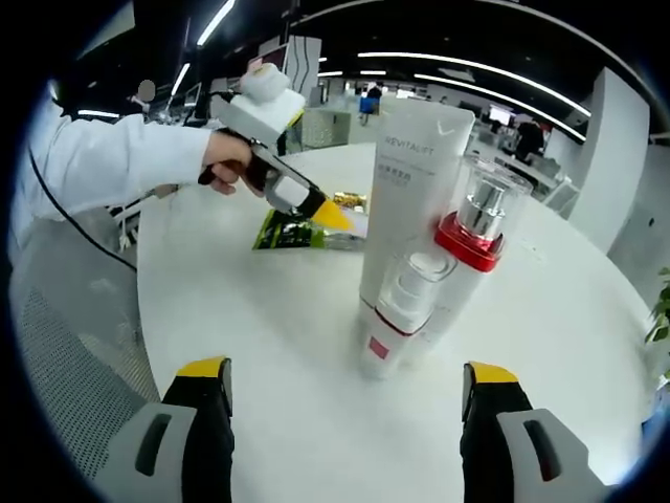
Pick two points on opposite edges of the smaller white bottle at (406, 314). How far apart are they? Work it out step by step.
Real size ≈ 2.9 cm
Opposite edges: (377, 300), (425, 323)
Size in pixels = √((425 - 377)² + (323 - 300)²) = 53 px
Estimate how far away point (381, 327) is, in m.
0.122
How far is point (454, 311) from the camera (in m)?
0.119
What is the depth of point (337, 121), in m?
3.301
